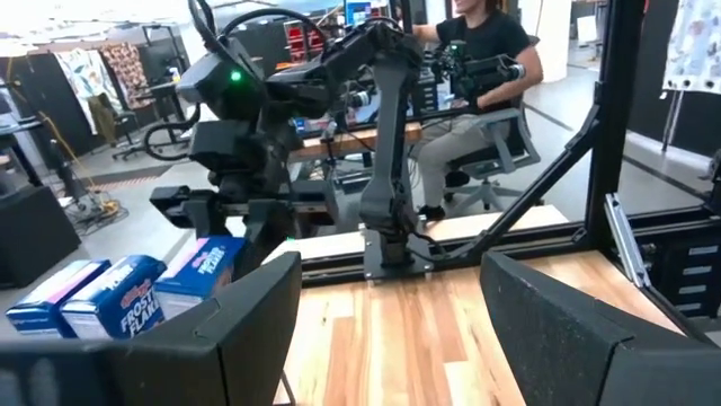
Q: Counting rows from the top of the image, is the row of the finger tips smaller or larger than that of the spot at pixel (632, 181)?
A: Larger
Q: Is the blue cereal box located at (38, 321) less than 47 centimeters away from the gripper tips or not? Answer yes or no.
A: Yes
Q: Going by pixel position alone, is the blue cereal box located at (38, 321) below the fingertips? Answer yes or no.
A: Yes
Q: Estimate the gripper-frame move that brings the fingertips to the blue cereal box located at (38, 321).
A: Left by 27.7 centimeters / down by 13.5 centimeters / forward by 14.9 centimeters
